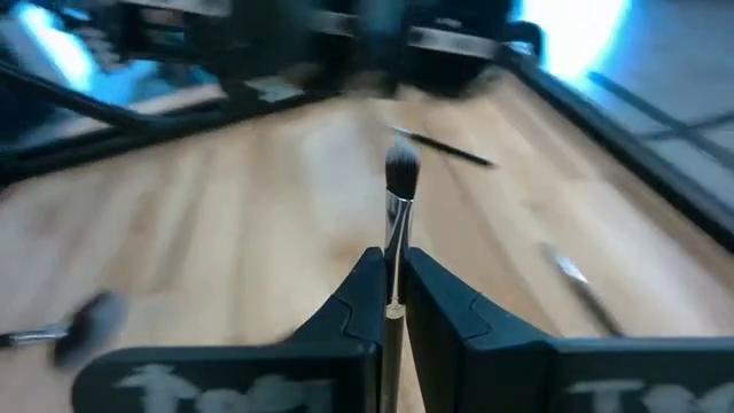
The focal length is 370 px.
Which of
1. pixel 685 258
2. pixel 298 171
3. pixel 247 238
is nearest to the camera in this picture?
pixel 685 258

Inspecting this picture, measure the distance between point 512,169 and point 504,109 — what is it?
4.34 inches

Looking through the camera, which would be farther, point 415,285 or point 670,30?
point 670,30

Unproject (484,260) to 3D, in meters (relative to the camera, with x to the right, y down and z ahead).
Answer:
(0.090, 0.044, 0.282)

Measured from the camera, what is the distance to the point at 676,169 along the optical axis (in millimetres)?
287

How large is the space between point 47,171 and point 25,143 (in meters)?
0.073

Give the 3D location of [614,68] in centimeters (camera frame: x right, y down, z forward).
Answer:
(138.2, -74.7, 204.9)

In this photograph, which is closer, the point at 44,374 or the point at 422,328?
the point at 422,328

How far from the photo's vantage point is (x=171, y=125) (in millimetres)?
536

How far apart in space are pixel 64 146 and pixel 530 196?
2.120ft

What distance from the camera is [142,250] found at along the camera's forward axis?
37.4 cm

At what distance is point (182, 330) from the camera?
29.0cm

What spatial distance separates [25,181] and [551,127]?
719 millimetres

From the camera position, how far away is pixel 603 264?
259 mm

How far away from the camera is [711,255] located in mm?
246

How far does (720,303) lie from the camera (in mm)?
223

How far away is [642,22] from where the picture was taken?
237.9 centimetres

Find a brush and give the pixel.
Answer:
[399,201]
